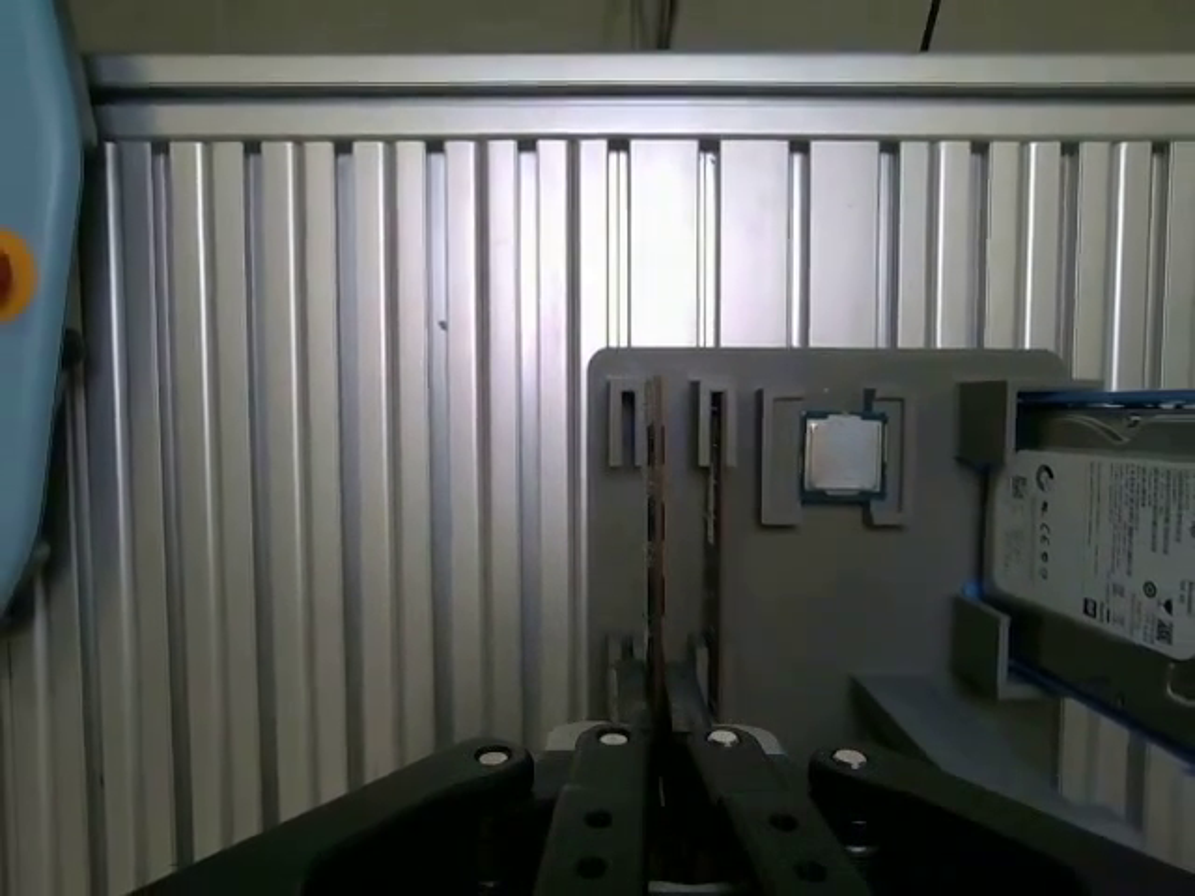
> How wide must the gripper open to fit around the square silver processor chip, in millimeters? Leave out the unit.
32
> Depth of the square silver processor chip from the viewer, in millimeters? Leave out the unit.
305
